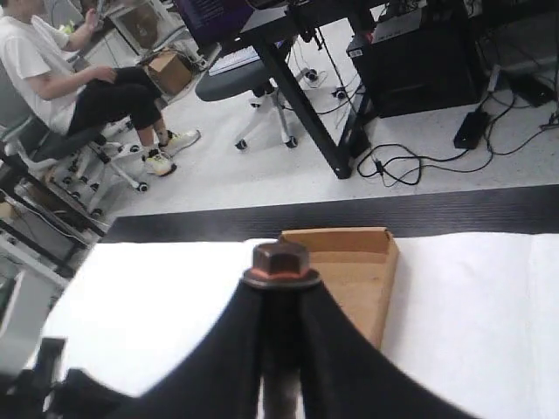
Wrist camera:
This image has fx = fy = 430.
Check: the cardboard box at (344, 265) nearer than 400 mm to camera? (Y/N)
N
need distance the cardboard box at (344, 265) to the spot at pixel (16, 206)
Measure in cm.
234.6
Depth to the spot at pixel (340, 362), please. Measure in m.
0.076
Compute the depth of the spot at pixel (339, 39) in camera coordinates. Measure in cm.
260.4
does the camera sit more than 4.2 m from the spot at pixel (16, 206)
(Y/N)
N
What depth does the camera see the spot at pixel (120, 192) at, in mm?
2789
